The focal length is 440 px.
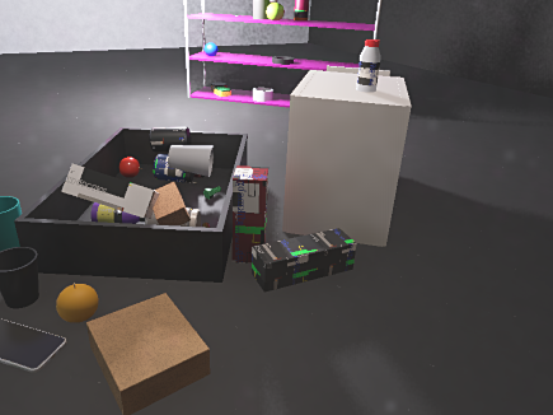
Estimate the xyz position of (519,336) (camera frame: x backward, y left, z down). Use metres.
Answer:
(-0.808, -0.438, 0.232)

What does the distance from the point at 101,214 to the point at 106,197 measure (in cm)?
17.4

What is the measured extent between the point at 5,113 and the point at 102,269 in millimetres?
1333

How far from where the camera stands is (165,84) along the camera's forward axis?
8.068 feet

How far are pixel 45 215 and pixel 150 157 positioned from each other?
1.685 feet

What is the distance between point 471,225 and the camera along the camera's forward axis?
3.829 ft

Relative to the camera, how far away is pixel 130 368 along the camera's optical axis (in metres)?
0.636

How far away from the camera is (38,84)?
7.617ft

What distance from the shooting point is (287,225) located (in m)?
1.083

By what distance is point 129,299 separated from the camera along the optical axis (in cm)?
84.6

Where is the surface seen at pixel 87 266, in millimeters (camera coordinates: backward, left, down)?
(-895, 382, 118)

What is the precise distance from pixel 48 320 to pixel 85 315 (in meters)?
0.080

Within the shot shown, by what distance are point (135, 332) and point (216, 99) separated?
167.8cm

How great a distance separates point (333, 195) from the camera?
102.1 centimetres

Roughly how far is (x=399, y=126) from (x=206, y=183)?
618 mm

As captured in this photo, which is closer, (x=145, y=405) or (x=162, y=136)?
(x=145, y=405)

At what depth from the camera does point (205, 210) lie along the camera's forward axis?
1167mm

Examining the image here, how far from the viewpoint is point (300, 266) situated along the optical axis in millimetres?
895

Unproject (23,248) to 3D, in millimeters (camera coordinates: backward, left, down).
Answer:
(-825, 471, 76)
